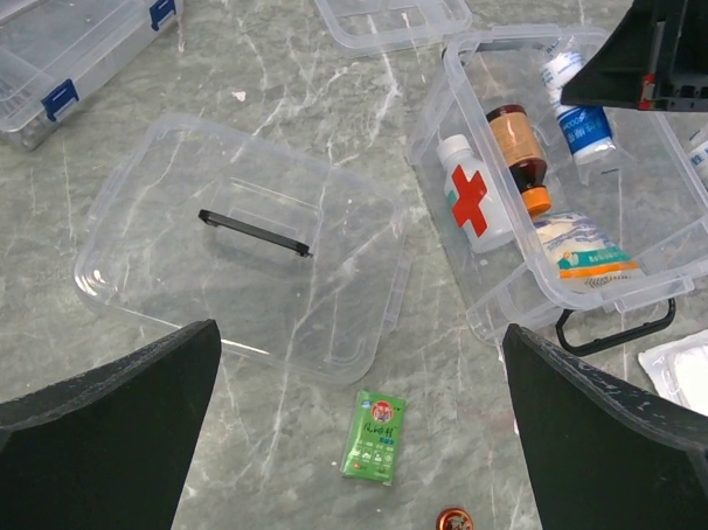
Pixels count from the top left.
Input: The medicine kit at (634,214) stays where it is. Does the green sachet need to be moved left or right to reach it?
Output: right
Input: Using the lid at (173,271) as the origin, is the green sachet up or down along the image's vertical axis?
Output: down
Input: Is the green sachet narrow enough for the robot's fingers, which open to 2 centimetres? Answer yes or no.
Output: no
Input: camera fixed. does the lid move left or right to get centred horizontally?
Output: right
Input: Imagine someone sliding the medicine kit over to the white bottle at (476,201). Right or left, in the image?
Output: left
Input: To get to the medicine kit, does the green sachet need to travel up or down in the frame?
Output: up
